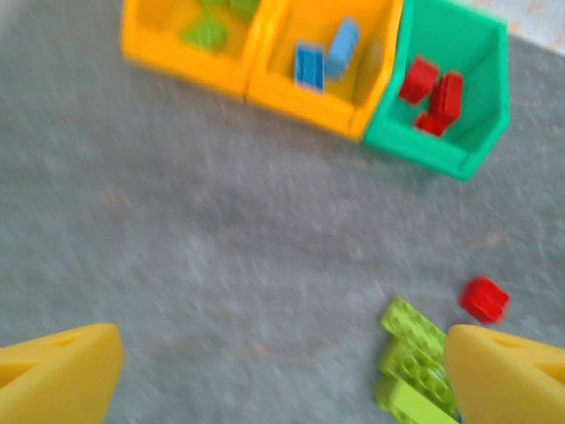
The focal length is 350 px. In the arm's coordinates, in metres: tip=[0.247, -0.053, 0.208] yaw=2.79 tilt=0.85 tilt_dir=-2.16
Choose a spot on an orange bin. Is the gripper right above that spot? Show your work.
Orange bin: at (344, 109)
Going straight down, the gripper lands at: (221, 346)
Gap right in the picture ≈ 0.101 m
Gap up in the picture ≈ 0.209 m
Picture right, in the arm's axes = (cos(yaw), sin(yaw)) = (cos(2.79), sin(2.79)) = (-0.939, 0.344)
Picture up, in the arm's axes = (-sin(yaw), cos(yaw)) = (-0.344, -0.939)
Move = gap right × picture right + gap up × picture up = 0.101 × (-0.939, 0.344) + 0.209 × (-0.344, -0.939) = (-0.167, -0.162) m
Goal = tip + move = (0.247, -0.053) + (-0.167, -0.162) = (0.080, -0.215) m
Distance to move = √((-0.167)² + (-0.162)²) = 0.233 m
Lined up (within 0.02 m)? 0.233 ≥ 0.02, so no
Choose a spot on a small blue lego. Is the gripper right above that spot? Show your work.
Small blue lego: at (348, 35)
Going straight down, the gripper lands at: (221, 346)
Gap right in the picture ≈ 0.118 m
Gap up in the picture ≈ 0.317 m
Picture right, in the arm's axes = (cos(yaw), sin(yaw)) = (cos(2.79), sin(2.79)) = (-0.939, 0.344)
Picture up, in the arm's axes = (-sin(yaw), cos(yaw)) = (-0.344, -0.939)
Move = gap right × picture right + gap up × picture up = 0.118 × (-0.939, 0.344) + 0.317 × (-0.344, -0.939) = (-0.220, -0.257) m
Goal = tip + move = (0.247, -0.053) + (-0.220, -0.257) = (0.027, -0.310) m
Distance to move = √((-0.220)² + (-0.257)²) = 0.338 m
Lined up (within 0.02 m)? 0.338 ≥ 0.02, so no
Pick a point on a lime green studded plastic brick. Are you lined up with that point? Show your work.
Lime green studded plastic brick: at (403, 321)
Going straight down, the gripper lands at: (221, 346)
Gap right in the picture ≈ 0.156 m
Gap up in the picture ≈ 0.019 m
Picture right, in the arm's axes = (cos(yaw), sin(yaw)) = (cos(2.79), sin(2.79)) = (-0.939, 0.344)
Picture up, in the arm's axes = (-sin(yaw), cos(yaw)) = (-0.344, -0.939)
Move = gap right × picture right + gap up × picture up = 0.156 × (-0.939, 0.344) + 0.019 × (-0.344, -0.939) = (-0.153, 0.036) m
Goal = tip + move = (0.247, -0.053) + (-0.153, 0.036) = (0.094, -0.017) m
Distance to move = √((-0.153)² + 0.036²) = 0.157 m
Lined up (within 0.02 m)? 0.157 ≥ 0.02, so no
